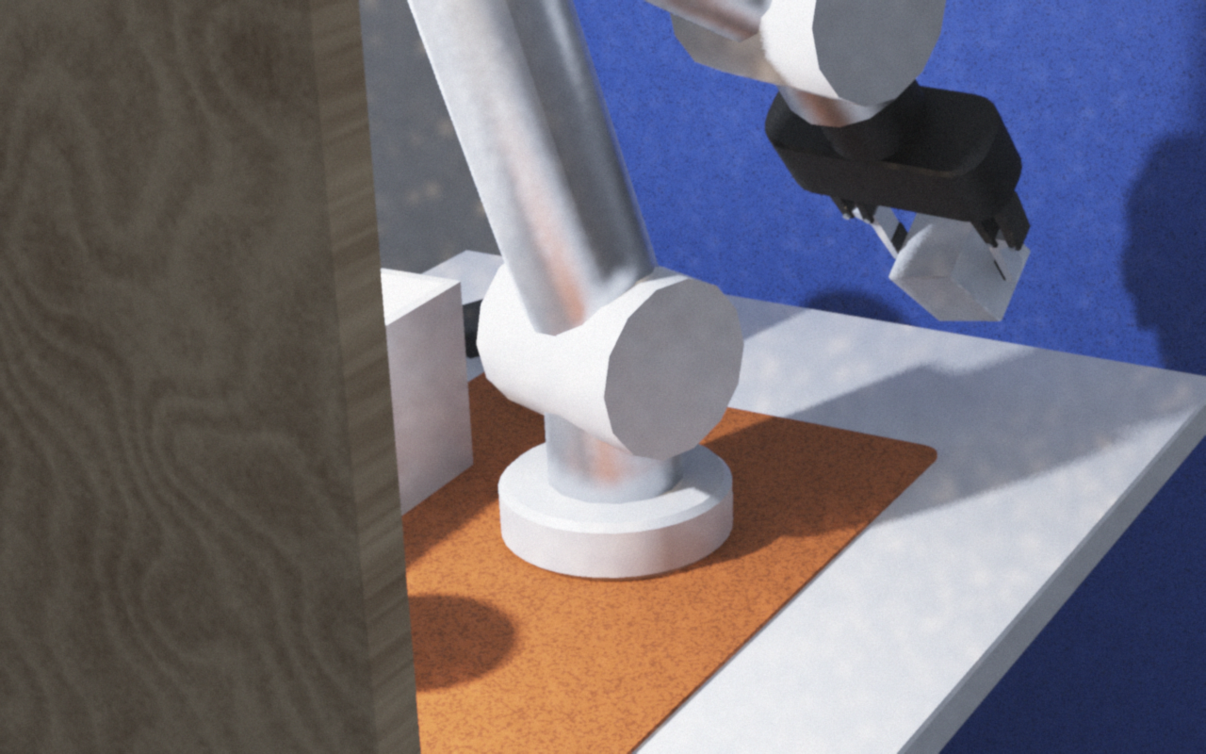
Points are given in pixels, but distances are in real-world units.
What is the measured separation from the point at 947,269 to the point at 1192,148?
27.8 centimetres

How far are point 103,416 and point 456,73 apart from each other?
47.3 centimetres

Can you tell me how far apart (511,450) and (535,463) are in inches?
4.14

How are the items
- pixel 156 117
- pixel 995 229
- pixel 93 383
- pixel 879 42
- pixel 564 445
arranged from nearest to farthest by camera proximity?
pixel 156 117 → pixel 93 383 → pixel 879 42 → pixel 564 445 → pixel 995 229

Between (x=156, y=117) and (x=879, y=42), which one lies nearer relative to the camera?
(x=156, y=117)

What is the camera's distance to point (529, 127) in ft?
3.61

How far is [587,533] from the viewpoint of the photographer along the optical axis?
3.913 ft

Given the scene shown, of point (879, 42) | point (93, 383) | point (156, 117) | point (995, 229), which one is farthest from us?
point (995, 229)

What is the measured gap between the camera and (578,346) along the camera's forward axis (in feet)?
3.81

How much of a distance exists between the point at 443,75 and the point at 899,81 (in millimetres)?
242

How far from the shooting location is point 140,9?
58.8cm

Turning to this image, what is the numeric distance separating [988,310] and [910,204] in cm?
12.9

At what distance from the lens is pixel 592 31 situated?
1765 mm

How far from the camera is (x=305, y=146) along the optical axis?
0.57 metres

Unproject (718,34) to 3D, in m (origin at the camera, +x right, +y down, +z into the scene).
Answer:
(0.061, -0.181, 1.162)

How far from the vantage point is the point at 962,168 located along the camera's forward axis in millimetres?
1229

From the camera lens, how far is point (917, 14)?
1151 mm

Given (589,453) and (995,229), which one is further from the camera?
(995,229)

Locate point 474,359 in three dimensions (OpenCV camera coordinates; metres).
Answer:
(-0.089, -0.012, 1.522)

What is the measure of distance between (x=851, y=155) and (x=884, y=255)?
0.45m

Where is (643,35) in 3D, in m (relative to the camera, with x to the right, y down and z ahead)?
(0.032, -0.270, 1.740)

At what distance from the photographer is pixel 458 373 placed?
4.340 ft
